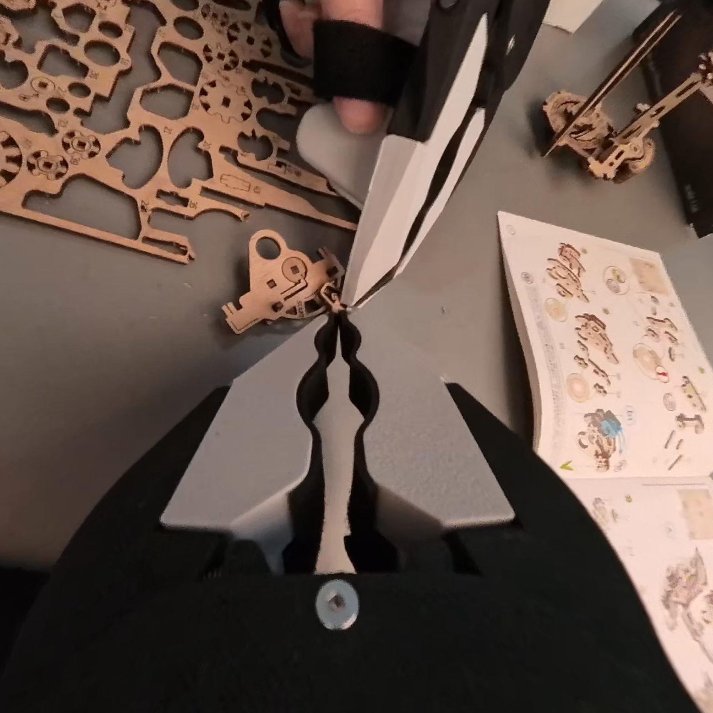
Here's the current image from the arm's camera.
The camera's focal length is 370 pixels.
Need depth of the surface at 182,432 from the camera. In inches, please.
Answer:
3.2
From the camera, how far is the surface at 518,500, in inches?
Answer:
2.7
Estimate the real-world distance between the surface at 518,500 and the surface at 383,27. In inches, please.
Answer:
6.4
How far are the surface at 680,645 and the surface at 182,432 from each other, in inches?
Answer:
10.6
